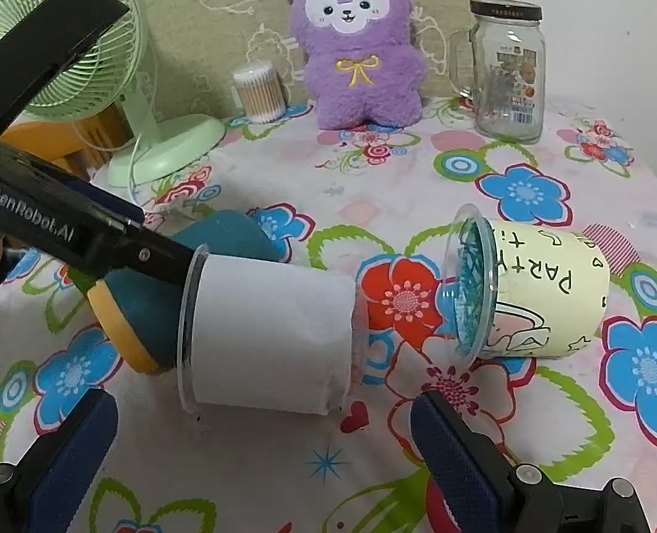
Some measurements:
Find the purple plush. Give the pixel, then the depth in inches. If something is missing from the image, reply "none".
(356, 51), 13.8 inches

Camera distance of the spot at pixel (509, 418)?
6.3 inches

Which one is closer up, the spot at pixel (34, 49) or the green desk fan at (99, 80)? If something is missing from the image, reply "none".
the spot at pixel (34, 49)

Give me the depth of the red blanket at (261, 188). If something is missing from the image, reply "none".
none

